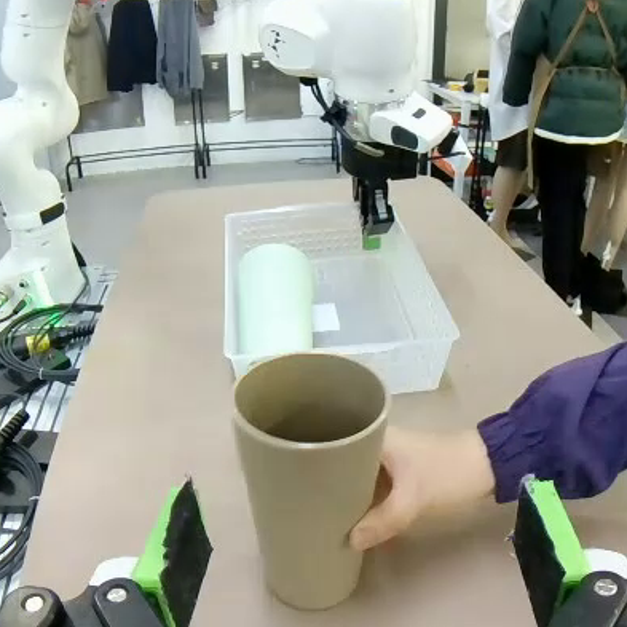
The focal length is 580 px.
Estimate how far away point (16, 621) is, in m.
0.077
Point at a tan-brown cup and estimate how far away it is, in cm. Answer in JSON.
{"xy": [311, 496], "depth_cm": 29.5}
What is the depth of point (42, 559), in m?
0.374
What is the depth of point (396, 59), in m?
0.528
